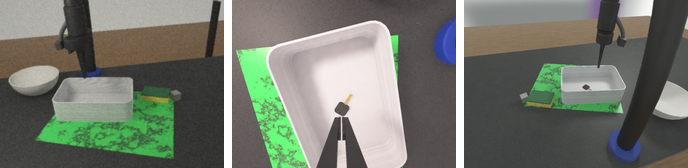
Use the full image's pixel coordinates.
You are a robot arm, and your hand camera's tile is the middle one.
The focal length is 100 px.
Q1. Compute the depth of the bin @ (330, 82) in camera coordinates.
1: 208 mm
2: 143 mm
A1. 1: 208 mm

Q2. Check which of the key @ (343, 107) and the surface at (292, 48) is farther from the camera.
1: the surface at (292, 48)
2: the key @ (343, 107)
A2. 2: the key @ (343, 107)

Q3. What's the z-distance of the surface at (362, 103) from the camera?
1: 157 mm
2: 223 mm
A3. 2: 223 mm

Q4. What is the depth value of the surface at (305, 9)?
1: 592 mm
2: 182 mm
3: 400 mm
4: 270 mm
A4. 2: 182 mm

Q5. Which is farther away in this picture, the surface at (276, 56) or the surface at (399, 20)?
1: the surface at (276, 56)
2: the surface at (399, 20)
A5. 2: the surface at (399, 20)

